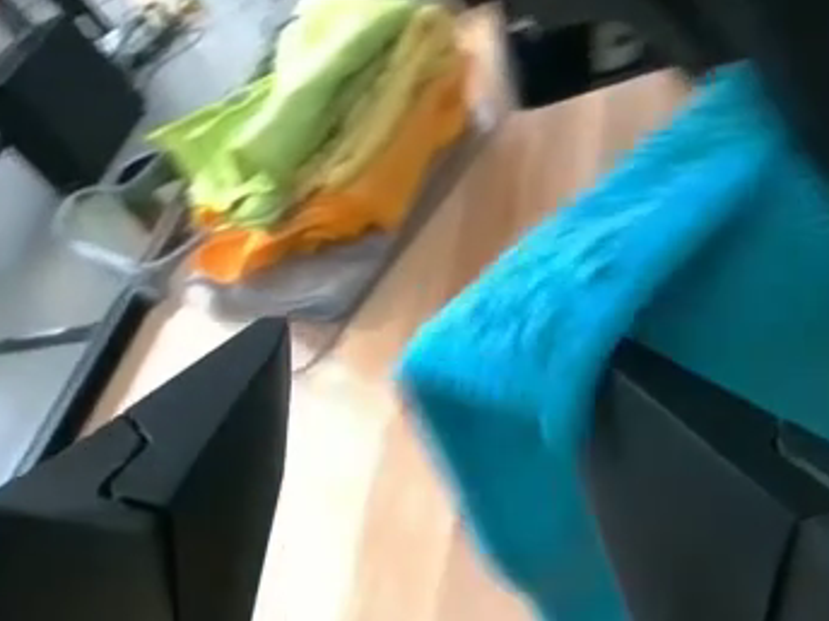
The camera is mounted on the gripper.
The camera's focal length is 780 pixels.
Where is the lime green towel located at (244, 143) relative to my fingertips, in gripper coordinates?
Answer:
76 mm to the left, 43 mm down, 299 mm forward.
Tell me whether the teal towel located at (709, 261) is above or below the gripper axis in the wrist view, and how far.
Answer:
17 mm up.
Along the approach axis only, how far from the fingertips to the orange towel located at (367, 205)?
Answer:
About 315 mm.
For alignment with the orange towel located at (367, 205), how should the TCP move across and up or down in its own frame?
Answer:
12 mm to the left, 83 mm down.
